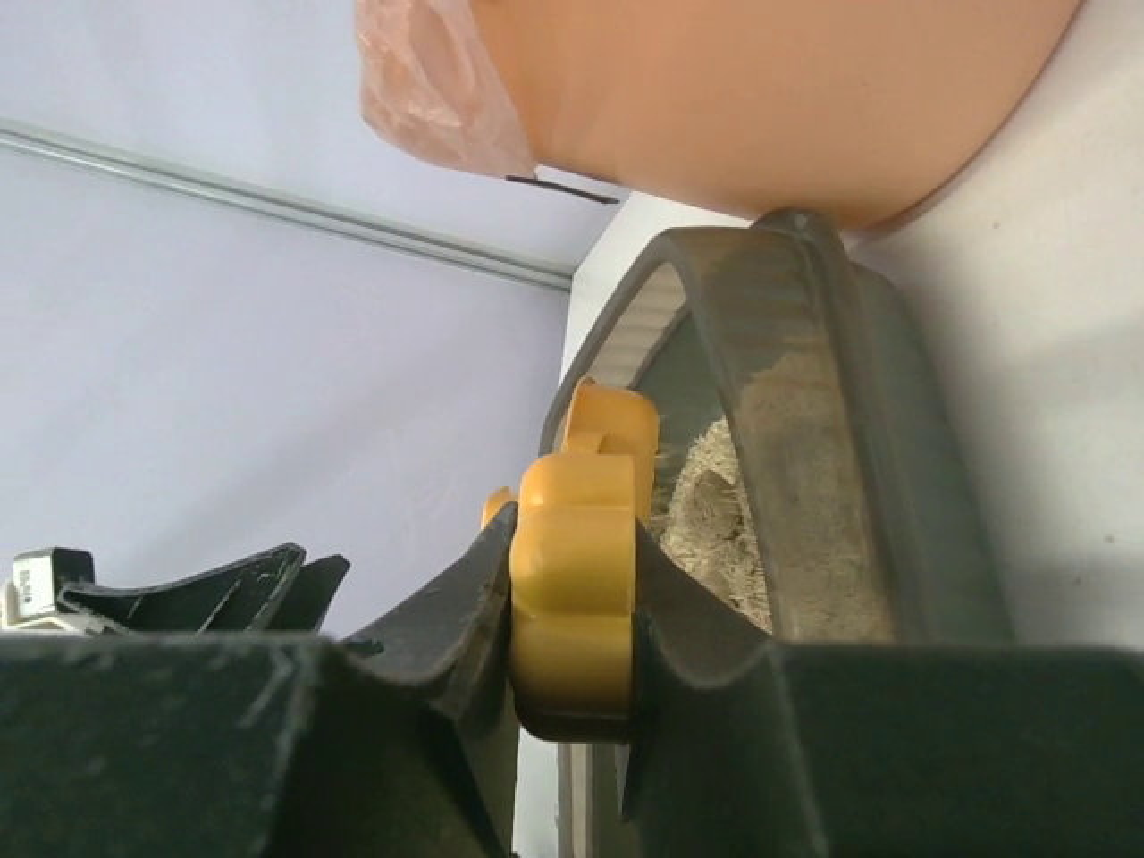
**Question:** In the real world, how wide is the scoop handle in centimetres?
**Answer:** 1.7 cm

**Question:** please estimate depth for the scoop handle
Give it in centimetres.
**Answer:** 9.2 cm

